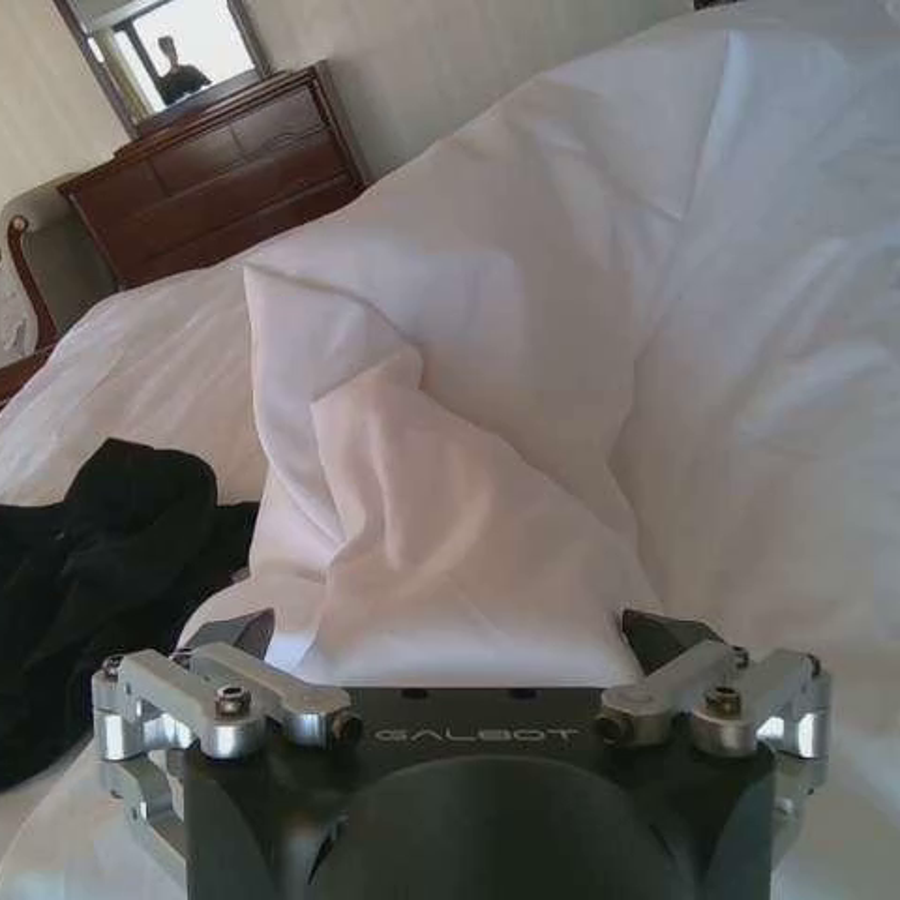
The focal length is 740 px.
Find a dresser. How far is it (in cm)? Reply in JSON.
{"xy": [255, 164], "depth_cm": 288.1}
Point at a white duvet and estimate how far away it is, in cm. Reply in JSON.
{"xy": [634, 351], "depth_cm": 39.0}
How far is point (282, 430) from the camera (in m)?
0.296
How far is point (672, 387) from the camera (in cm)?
39.1
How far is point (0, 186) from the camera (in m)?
3.333
